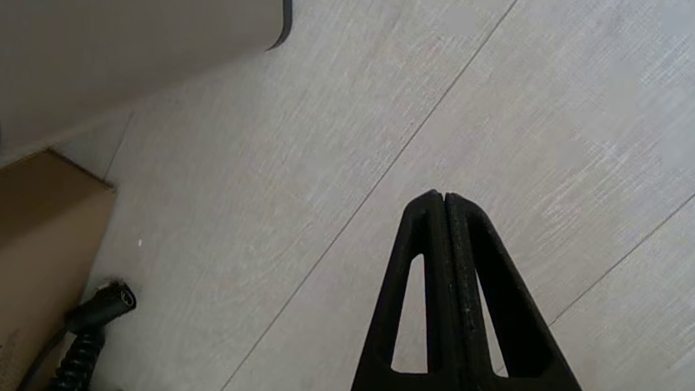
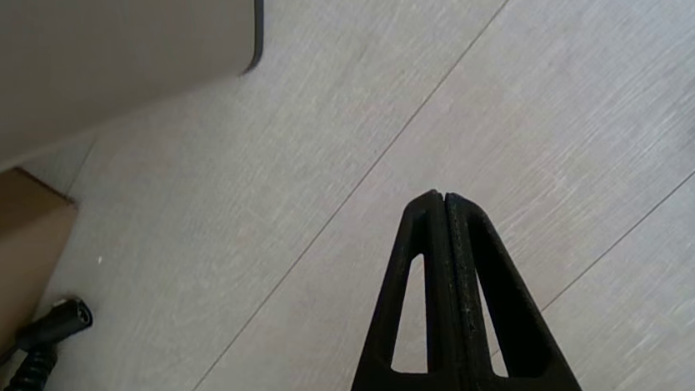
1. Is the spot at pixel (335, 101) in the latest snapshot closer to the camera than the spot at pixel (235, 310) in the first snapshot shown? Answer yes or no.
Yes.
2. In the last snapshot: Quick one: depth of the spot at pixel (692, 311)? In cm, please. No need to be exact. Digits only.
47
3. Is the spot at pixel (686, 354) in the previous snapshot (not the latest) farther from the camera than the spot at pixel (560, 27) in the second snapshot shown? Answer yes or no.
Yes.
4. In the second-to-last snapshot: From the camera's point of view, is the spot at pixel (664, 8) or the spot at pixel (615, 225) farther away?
spot at pixel (615, 225)
